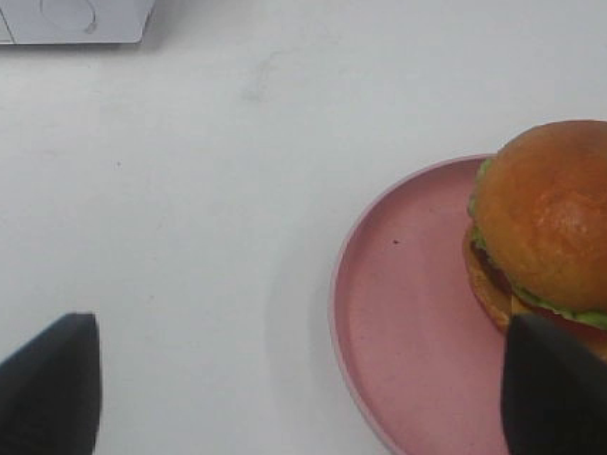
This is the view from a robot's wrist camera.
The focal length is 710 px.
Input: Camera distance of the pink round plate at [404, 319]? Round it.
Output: 38 cm from the camera.
